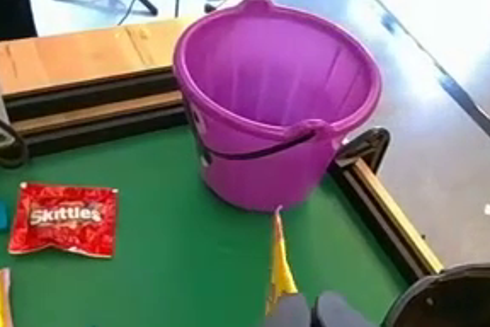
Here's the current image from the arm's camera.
Input: Estimate the width of the red packet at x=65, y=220: is it below 33mm?
(A) Yes (B) No
Output: B
Input: For the red packet to end up horizontally centred in the image, which way sideways does it need to move?
(A) right (B) left
Output: A
